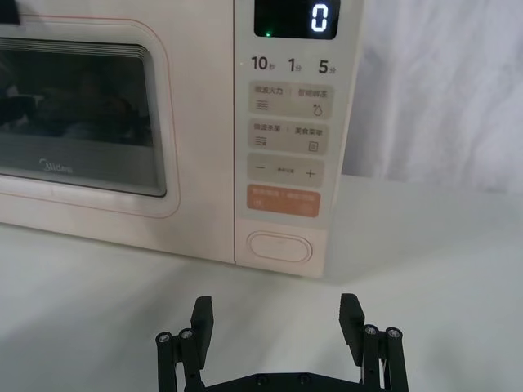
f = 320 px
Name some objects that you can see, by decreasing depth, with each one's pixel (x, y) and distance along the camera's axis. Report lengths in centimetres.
- white curtain: [438, 100], 52.3 cm
- pink microwave oven: [216, 130], 24.4 cm

